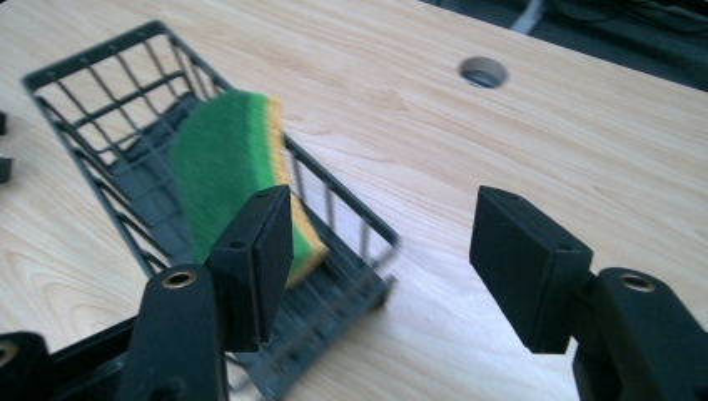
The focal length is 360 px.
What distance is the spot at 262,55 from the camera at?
0.386 meters
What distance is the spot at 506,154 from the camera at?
0.313 meters
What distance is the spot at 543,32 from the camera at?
1.488 meters
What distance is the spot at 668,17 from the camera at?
1.472 meters
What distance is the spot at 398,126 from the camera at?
0.332 meters
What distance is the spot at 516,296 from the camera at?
0.079 meters
